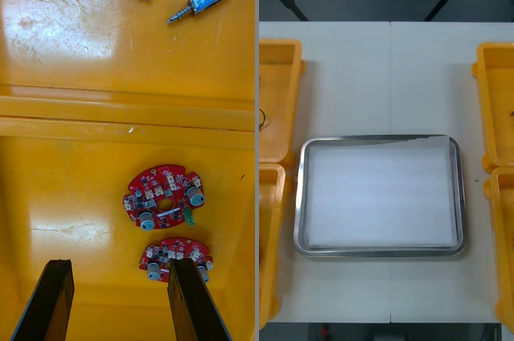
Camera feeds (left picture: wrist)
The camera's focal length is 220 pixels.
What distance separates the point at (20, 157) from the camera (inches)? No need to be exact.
9
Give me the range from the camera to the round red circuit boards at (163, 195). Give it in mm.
250
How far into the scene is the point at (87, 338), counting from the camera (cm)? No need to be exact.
30
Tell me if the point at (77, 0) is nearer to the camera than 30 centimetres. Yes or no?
yes
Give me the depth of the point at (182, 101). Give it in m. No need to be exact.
0.20
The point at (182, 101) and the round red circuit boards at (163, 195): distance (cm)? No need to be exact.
11
